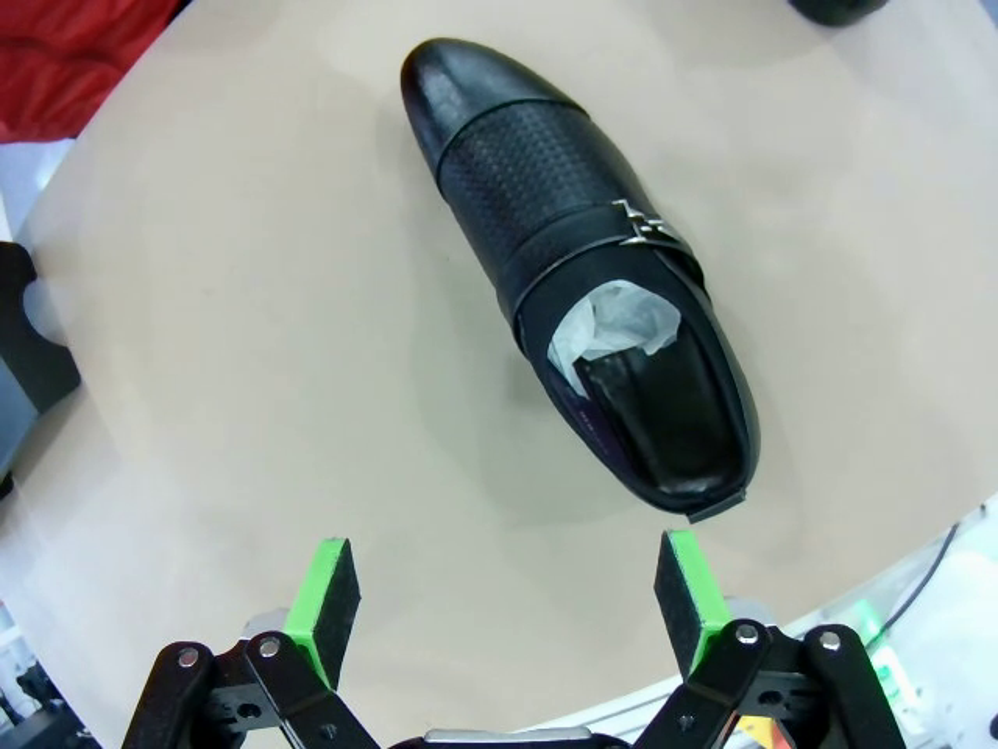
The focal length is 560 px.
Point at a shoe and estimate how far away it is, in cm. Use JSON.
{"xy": [566, 233], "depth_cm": 21.3}
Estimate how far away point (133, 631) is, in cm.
44.8
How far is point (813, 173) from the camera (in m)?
0.257
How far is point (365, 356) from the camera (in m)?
0.332
